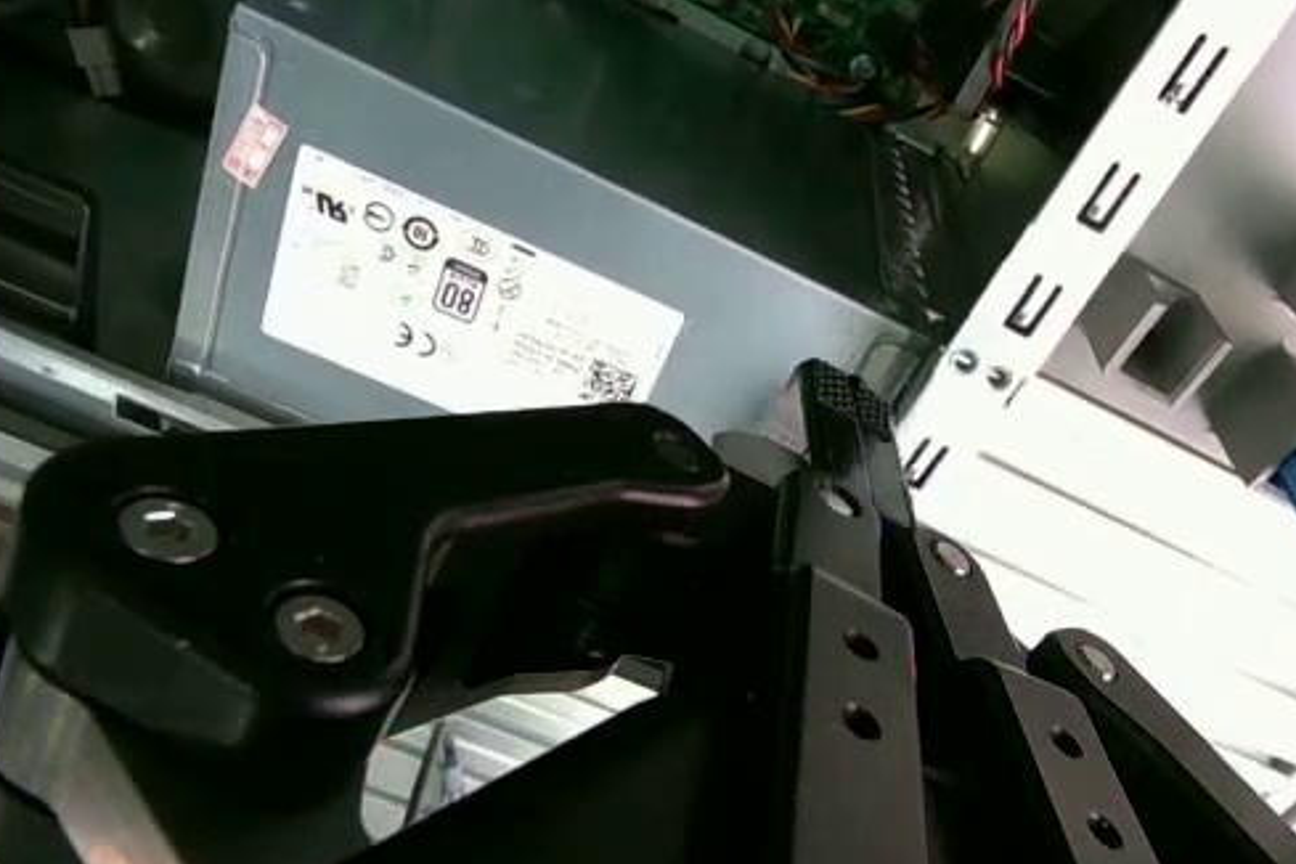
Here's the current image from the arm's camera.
the white sticker at 393,287 long side	7.7 cm
the white sticker at 393,287 camera depth	20.6 cm
